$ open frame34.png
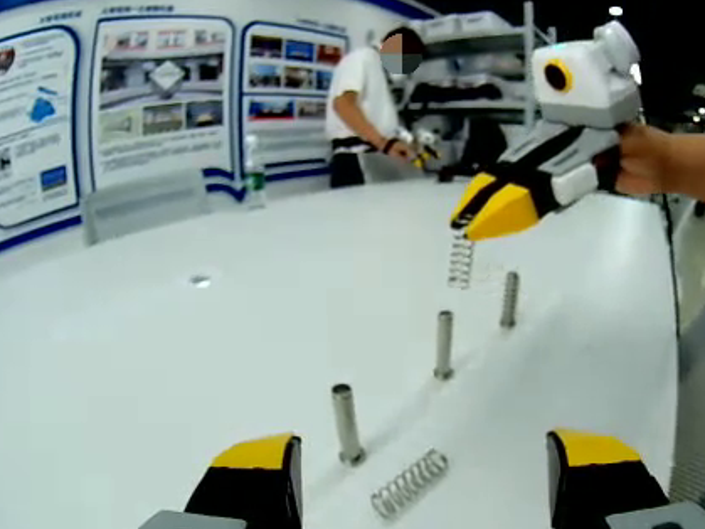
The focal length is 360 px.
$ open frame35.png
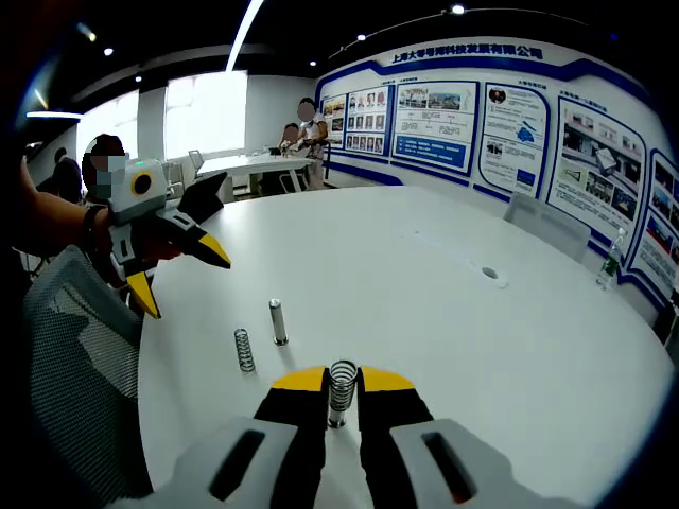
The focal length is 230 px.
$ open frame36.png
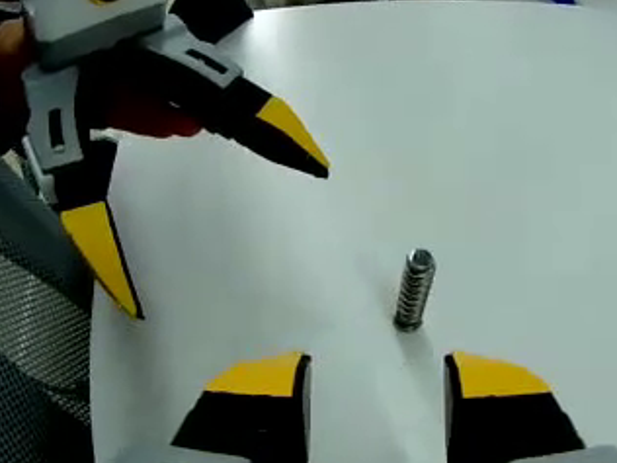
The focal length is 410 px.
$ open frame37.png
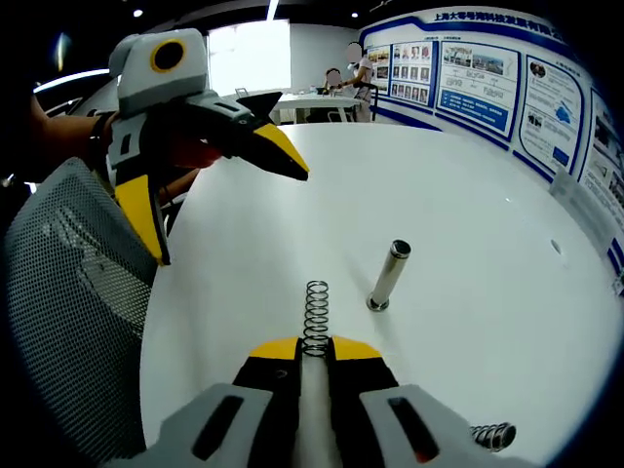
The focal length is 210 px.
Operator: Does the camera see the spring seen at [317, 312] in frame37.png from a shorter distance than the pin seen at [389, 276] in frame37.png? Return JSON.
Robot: {"value": false}
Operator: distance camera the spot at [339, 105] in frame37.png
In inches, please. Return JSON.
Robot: {"value_in": 68.3}
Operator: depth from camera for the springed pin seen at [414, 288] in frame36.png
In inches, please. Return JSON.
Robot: {"value_in": 7.8}
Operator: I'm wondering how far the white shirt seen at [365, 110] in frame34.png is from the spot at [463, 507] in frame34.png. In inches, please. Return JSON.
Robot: {"value_in": 61.7}
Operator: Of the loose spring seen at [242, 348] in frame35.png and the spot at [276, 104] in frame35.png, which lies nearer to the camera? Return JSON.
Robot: {"value": "loose spring seen at [242, 348] in frame35.png"}
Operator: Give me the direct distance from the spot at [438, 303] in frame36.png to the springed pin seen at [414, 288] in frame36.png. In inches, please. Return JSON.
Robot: {"value_in": 1.8}
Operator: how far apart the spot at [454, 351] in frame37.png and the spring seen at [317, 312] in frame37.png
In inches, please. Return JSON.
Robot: {"value_in": 4.2}
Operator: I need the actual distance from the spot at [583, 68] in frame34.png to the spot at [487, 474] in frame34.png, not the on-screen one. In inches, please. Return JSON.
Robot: {"value_in": 10.7}
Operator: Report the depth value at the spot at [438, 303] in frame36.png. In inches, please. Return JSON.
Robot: {"value_in": 9.3}
